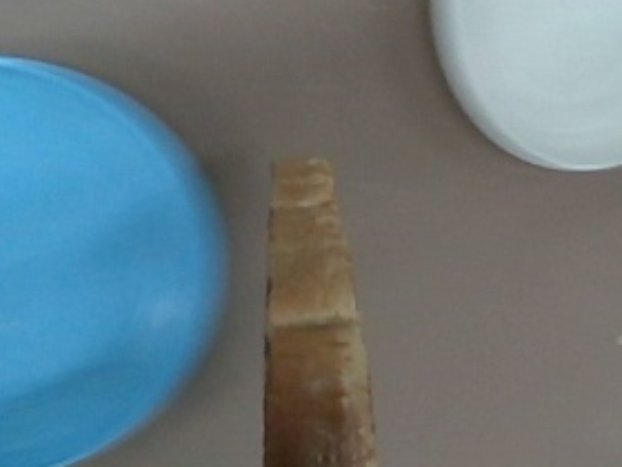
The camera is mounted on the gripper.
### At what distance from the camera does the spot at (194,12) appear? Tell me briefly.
Along the camera's viewing axis, the spot at (194,12) is 0.403 meters out.

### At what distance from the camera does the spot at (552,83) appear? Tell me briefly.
Along the camera's viewing axis, the spot at (552,83) is 0.460 meters out.

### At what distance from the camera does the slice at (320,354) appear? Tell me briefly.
Along the camera's viewing axis, the slice at (320,354) is 0.154 meters out.

